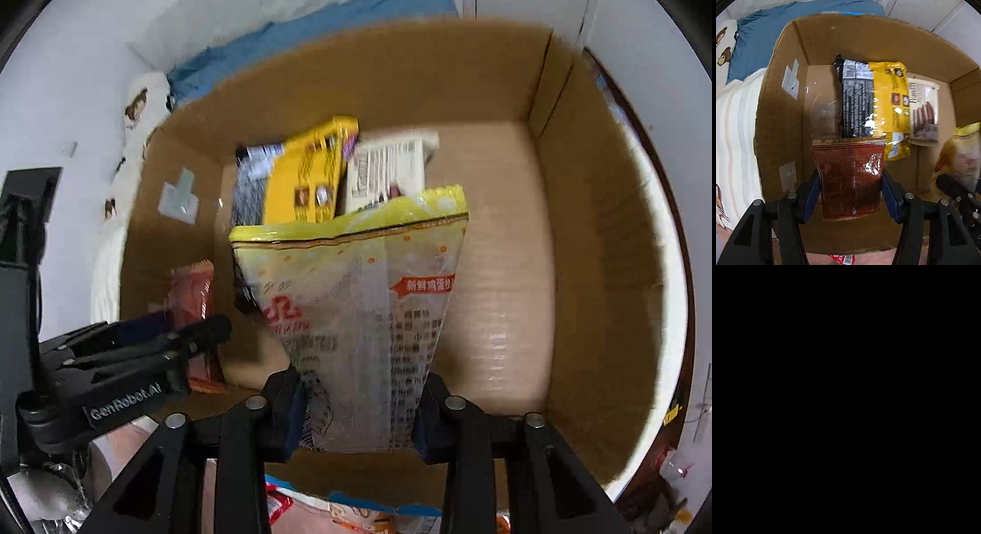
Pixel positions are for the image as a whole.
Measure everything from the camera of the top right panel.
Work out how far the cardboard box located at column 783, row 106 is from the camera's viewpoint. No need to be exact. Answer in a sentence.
Relative to the camera, the cardboard box located at column 783, row 106 sits at a depth of 123mm.
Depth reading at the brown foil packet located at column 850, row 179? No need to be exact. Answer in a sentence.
The brown foil packet located at column 850, row 179 appears at a camera distance of 98mm.
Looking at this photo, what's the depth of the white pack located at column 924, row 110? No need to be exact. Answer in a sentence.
Looking through the camera, the white pack located at column 924, row 110 is about 170mm away.
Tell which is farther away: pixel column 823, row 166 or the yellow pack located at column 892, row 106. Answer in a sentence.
As for pixel column 823, row 166 and the yellow pack located at column 892, row 106, the farther away is the yellow pack located at column 892, row 106.
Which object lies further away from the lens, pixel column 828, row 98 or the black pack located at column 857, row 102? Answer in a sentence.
Of the two, pixel column 828, row 98 and the black pack located at column 857, row 102, the farther is pixel column 828, row 98.
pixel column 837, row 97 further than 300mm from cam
Nope.
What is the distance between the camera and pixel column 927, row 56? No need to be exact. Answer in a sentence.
In camera coordinates, pixel column 927, row 56 has a depth of 145mm.
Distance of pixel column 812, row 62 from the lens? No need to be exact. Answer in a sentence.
From the viewpoint of this photo, pixel column 812, row 62 is 174mm away.
